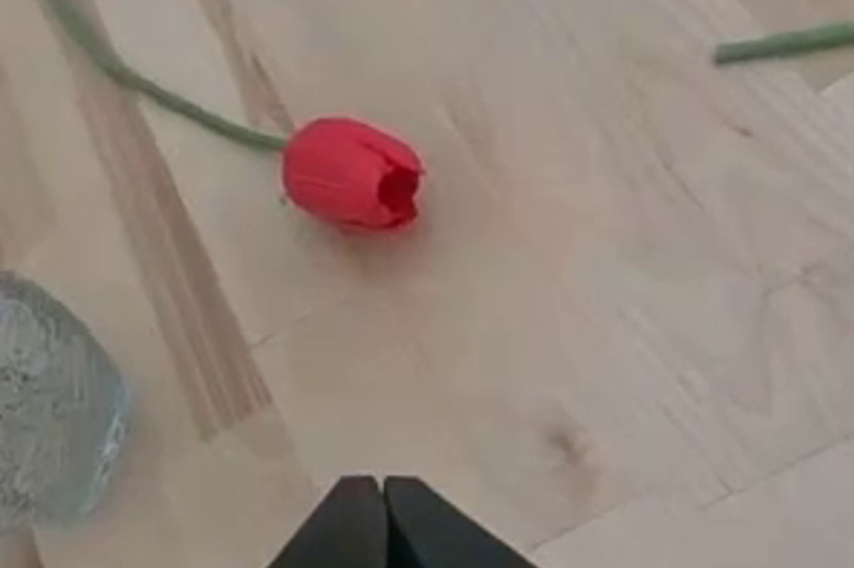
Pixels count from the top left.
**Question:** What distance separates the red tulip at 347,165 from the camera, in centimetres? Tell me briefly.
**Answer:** Along the camera's viewing axis, the red tulip at 347,165 is 28.1 centimetres out.

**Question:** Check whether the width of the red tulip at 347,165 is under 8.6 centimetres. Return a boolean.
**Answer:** True

